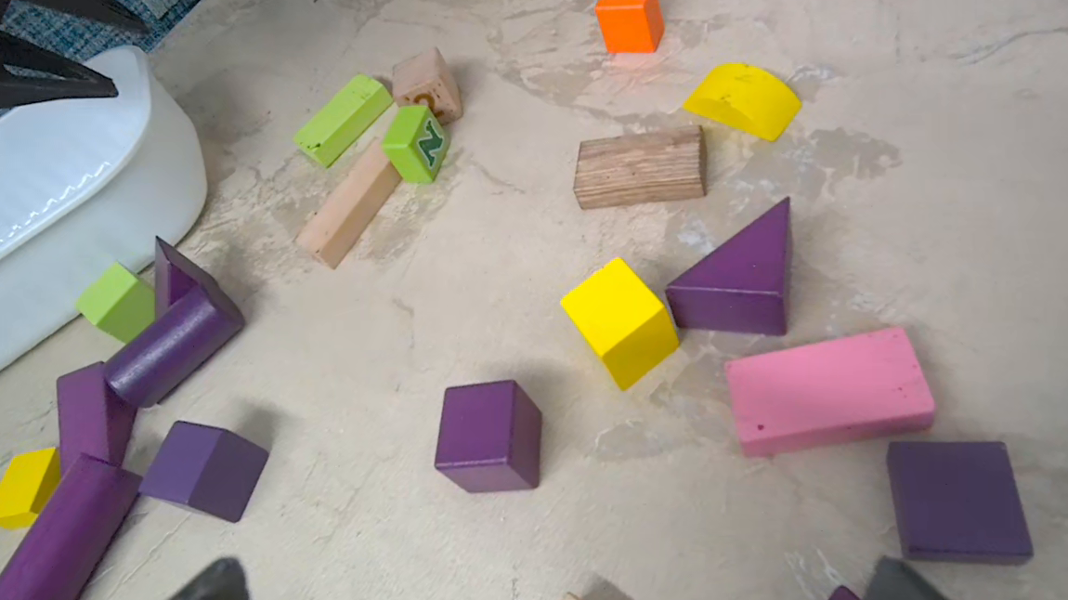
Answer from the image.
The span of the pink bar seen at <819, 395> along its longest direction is 6.1 cm.
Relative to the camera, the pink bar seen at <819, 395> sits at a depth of 20.8 cm.
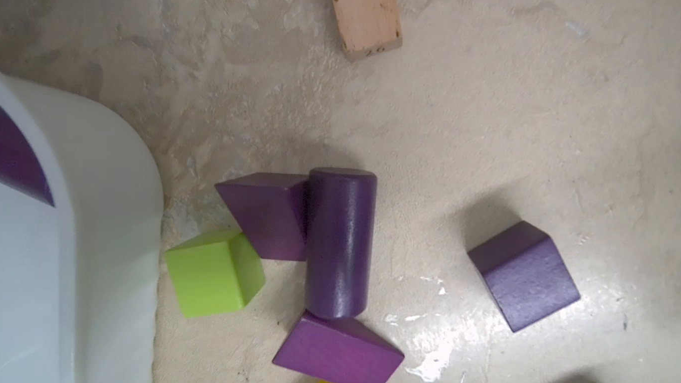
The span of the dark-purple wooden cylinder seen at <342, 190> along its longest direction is 6.1 cm.
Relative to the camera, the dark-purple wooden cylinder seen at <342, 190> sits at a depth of 13.4 cm.
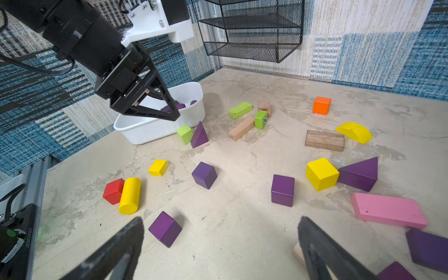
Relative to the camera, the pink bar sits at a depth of 18.8 cm.
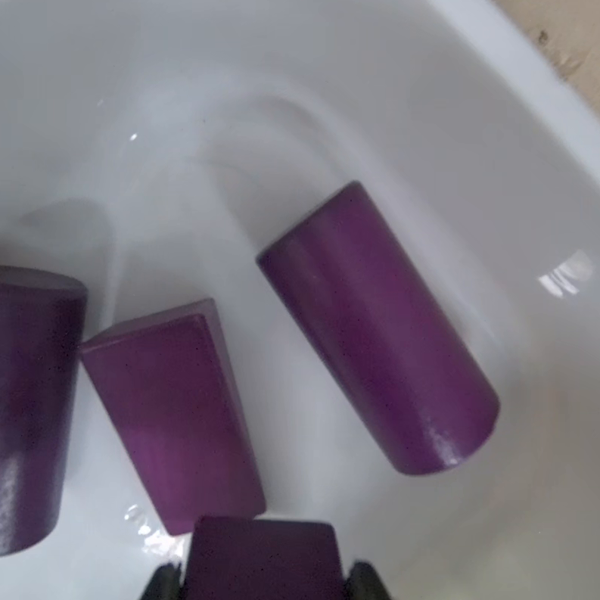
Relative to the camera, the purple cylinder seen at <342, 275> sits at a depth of 10.5 cm.
